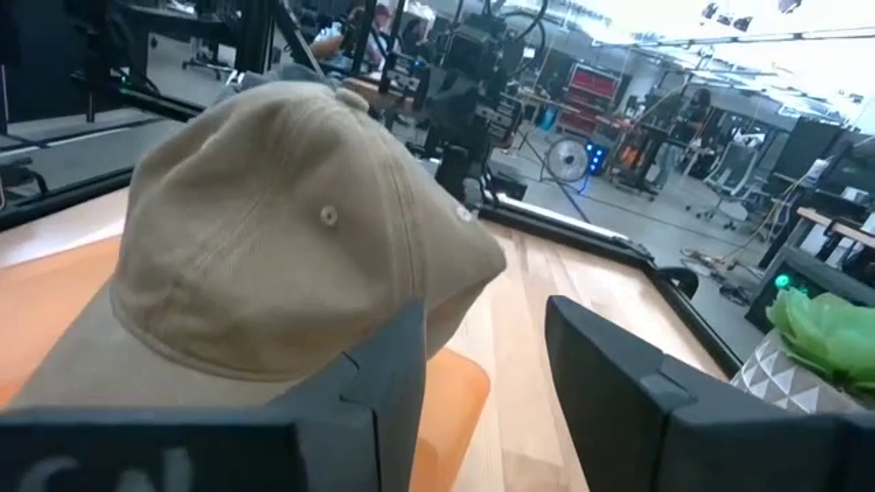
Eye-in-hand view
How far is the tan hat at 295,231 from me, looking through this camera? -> 18.8 centimetres.
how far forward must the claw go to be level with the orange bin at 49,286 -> 17.7 centimetres.
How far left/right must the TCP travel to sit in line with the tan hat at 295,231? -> 7.1 centimetres left.
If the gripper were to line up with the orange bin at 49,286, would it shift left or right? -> Left.
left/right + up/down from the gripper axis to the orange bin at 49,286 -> 27.7 centimetres left; 7.7 centimetres down.
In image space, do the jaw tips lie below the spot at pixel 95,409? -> No.
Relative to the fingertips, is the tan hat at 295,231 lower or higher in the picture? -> Higher.
